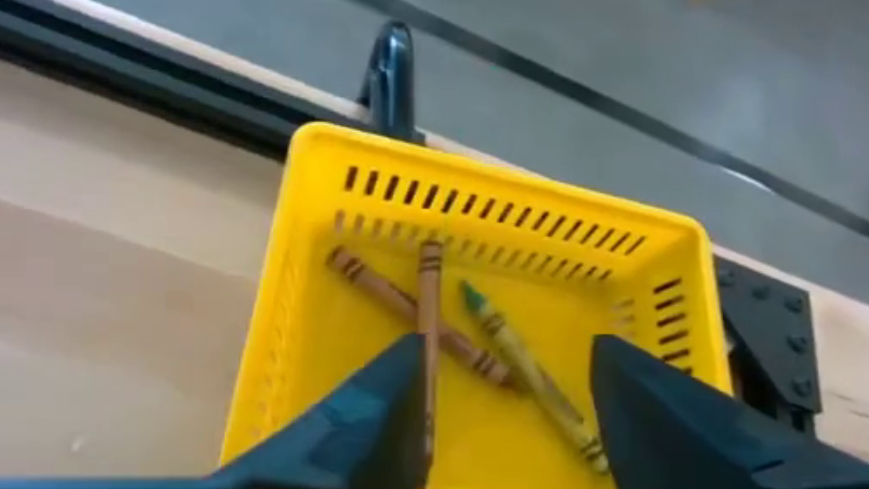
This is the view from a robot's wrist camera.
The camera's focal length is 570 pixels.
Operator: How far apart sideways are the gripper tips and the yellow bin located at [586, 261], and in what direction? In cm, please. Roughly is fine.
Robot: 4 centimetres right
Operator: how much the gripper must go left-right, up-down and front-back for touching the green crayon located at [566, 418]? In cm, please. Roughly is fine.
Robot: 3 centimetres right, 8 centimetres down, 9 centimetres forward
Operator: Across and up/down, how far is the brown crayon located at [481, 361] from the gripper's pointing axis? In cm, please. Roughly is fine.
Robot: 1 centimetre left, 6 centimetres down
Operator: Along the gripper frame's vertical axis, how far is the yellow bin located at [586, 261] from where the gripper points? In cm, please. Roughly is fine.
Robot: 2 centimetres down
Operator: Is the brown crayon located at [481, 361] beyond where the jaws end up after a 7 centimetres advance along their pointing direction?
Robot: yes
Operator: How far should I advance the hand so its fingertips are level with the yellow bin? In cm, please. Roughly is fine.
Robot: approximately 12 centimetres
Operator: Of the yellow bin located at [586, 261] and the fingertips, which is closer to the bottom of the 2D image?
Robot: the fingertips
